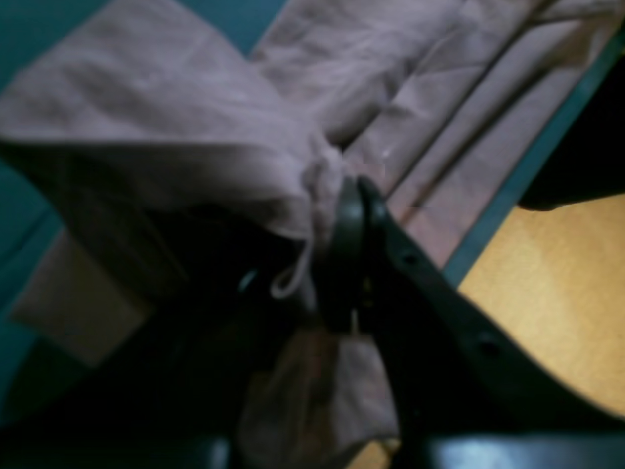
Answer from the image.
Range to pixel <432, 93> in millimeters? 196 millimetres
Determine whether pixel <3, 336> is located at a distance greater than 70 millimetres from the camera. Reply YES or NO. YES
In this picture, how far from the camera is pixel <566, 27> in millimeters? 216 millimetres
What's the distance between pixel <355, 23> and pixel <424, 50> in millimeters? 40 millimetres
